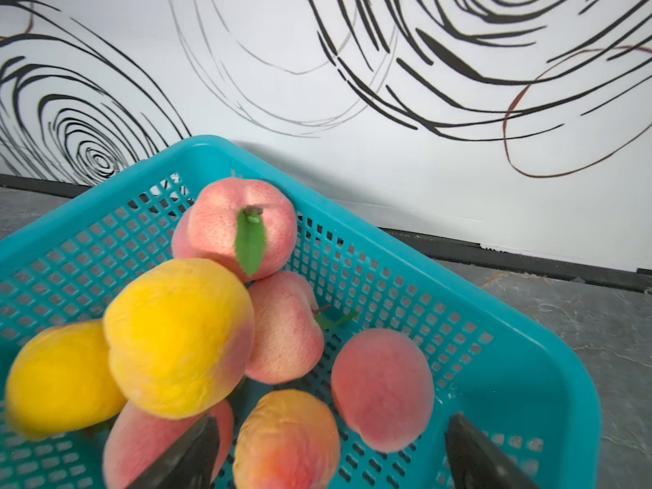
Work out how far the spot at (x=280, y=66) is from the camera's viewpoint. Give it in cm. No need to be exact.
27 cm
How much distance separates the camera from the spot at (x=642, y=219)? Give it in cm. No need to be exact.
30 cm
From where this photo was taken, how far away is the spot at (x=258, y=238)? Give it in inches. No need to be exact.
7 in
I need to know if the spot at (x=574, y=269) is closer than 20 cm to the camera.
Nope
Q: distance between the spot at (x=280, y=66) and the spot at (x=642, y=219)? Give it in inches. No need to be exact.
17 in
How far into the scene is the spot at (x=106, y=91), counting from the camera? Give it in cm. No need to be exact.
32 cm
